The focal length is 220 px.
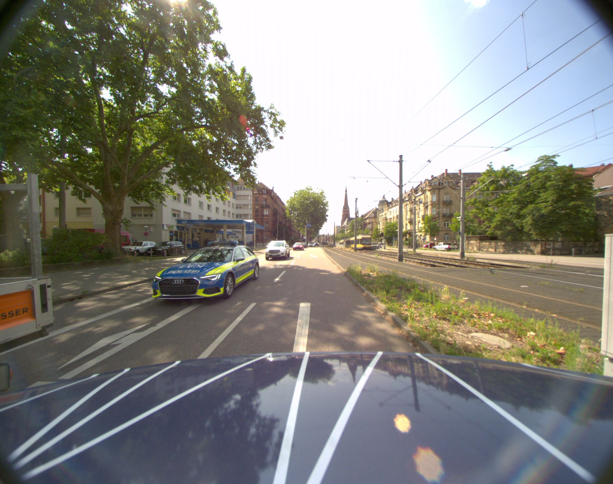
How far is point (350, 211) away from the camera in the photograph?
98.0 ft

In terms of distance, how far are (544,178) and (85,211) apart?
64337 millimetres

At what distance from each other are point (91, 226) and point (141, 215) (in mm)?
8902

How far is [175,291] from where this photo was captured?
511 centimetres

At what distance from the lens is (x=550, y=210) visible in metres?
24.3

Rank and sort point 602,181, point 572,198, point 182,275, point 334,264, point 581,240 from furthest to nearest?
point 602,181, point 581,240, point 572,198, point 334,264, point 182,275

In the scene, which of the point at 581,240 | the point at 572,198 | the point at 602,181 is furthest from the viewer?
the point at 602,181

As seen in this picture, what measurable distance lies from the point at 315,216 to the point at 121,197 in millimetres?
56566

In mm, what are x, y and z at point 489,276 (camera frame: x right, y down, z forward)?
(7849, 1392, 9316)

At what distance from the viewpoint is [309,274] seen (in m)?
10.6

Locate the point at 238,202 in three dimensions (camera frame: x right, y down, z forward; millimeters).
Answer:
(-20294, -12223, 63365)

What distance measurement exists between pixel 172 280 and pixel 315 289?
4236mm

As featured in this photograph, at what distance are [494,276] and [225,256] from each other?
1093 centimetres

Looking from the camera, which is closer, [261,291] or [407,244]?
[261,291]

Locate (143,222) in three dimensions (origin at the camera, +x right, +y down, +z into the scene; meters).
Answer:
(-24.50, -3.33, 32.20)

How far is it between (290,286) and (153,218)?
33258 millimetres

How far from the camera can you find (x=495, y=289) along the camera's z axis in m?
6.96

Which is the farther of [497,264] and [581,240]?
[581,240]

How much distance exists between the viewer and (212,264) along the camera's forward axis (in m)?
7.53

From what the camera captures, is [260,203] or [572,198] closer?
[572,198]

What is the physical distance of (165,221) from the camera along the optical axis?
32.9 m

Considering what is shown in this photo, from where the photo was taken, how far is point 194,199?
134ft

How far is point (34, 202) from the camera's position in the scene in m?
35.1
